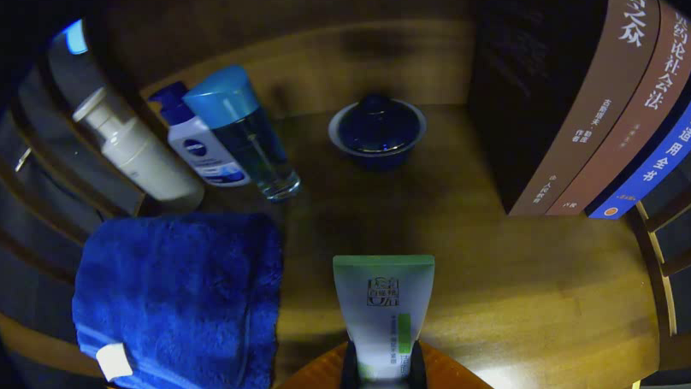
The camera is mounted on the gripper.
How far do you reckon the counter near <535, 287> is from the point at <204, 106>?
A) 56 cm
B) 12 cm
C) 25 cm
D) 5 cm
C
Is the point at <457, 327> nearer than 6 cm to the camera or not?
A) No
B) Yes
A
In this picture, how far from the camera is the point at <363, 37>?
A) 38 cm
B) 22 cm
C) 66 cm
B
